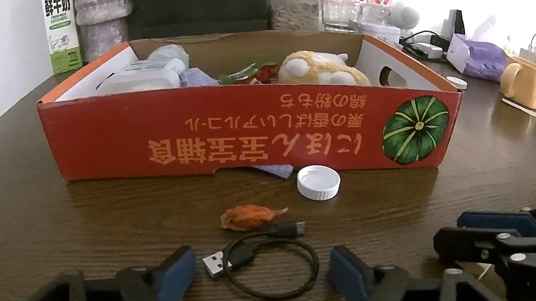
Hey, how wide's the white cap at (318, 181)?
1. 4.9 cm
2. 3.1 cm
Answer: 2
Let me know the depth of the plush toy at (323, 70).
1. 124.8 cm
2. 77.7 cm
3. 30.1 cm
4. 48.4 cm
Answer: 3
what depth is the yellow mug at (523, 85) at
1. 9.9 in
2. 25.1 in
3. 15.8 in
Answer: 3
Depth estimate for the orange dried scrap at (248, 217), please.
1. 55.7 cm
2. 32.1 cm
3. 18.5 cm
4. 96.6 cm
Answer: 3
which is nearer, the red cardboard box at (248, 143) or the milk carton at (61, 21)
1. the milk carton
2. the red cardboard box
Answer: 2
